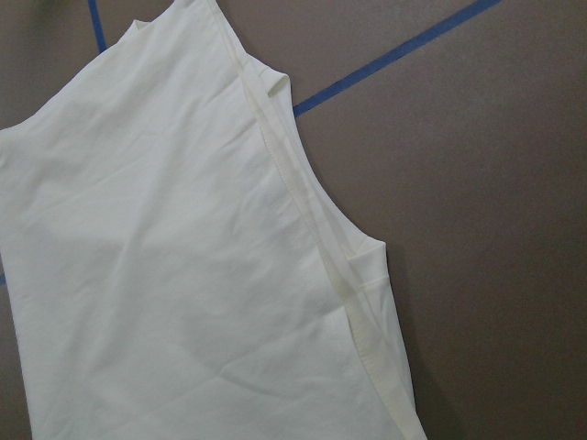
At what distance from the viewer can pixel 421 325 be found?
0.896 ft

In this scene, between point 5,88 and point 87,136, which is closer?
point 87,136

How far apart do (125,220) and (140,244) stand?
0.03 m

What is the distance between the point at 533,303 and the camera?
0.25 metres

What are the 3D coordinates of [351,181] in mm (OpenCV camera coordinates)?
(42, -28, 314)

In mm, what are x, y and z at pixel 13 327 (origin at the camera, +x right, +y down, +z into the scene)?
(-272, 105, 408)

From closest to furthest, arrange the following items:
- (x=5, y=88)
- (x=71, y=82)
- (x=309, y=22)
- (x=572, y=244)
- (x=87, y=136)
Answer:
(x=572, y=244)
(x=309, y=22)
(x=87, y=136)
(x=71, y=82)
(x=5, y=88)

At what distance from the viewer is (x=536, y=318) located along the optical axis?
0.25 meters

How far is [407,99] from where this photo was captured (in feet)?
1.02

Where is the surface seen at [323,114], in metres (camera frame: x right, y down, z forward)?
(0.023, -0.083, 0.336)

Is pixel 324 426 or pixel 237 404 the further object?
pixel 237 404

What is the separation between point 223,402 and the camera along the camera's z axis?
0.31 metres

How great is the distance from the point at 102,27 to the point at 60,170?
16.7cm

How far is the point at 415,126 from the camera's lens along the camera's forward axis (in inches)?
12.01

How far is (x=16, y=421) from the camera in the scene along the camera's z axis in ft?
1.25

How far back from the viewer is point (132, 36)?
442 millimetres

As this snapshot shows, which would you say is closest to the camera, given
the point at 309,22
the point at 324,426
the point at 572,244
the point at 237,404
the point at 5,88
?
the point at 572,244

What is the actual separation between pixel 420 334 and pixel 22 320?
36.4cm

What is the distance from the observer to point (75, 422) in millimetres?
348

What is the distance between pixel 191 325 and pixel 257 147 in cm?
15.2

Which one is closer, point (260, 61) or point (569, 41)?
point (569, 41)

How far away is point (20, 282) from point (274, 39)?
337mm

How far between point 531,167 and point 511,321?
3.86 inches
